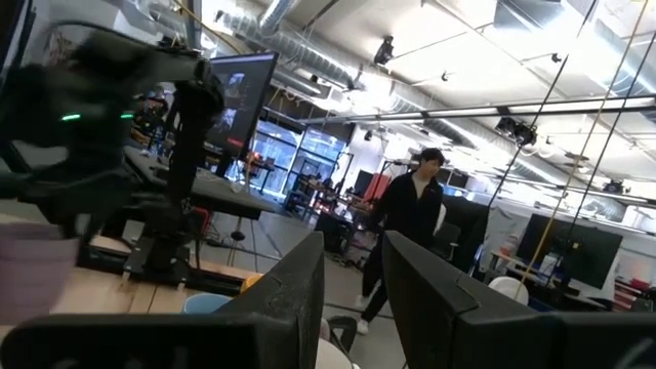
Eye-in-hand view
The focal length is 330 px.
Approach-axis distance from fingertips to the blue mug at 201,303, please. Reply in plain English. Answer: That'd be 23.6 cm.
How far across, left or right, is the blue mug at 201,303 from the jaws? Reply in plain English. Answer: Approximately 16.5 cm left.
In this wrist-cam shot, should you move up or down to point straight at the blue mug at 201,303? Reply in plain English. Answer: The answer is down.
